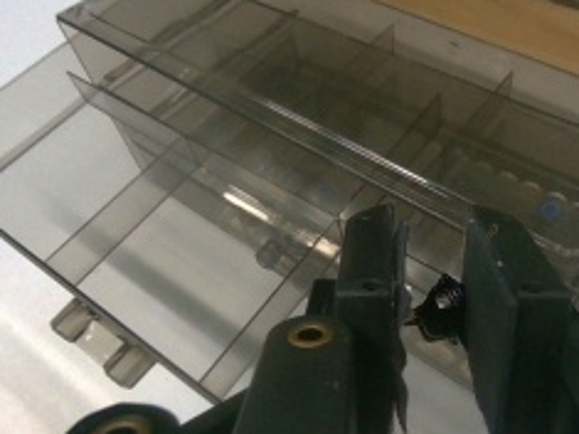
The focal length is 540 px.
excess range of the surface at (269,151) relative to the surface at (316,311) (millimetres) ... 104
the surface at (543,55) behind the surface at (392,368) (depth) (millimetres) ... 151
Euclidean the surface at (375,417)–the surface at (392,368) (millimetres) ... 8
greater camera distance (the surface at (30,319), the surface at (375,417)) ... surface at (30,319)
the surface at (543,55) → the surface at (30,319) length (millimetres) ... 270
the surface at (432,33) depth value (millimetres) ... 267
